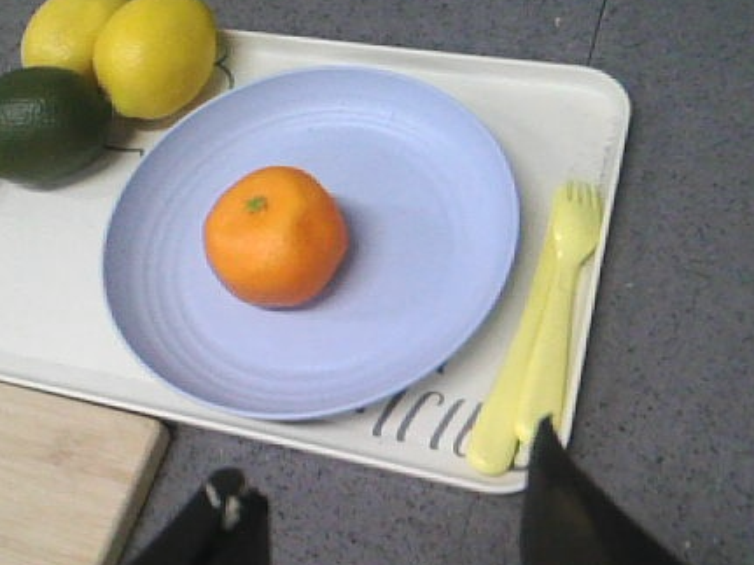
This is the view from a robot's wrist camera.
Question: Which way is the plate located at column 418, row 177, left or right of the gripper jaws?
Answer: right

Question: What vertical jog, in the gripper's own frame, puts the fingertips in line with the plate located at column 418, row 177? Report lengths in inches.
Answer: down: 1.8 inches

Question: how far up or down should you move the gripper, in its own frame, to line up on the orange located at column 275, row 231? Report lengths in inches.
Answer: down: 2.0 inches

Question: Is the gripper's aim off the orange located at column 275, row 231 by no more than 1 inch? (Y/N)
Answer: N

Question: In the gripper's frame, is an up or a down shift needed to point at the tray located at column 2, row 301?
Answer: down

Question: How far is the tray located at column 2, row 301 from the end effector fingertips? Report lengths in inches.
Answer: 17.4 inches

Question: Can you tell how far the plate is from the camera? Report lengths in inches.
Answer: 19.9 inches

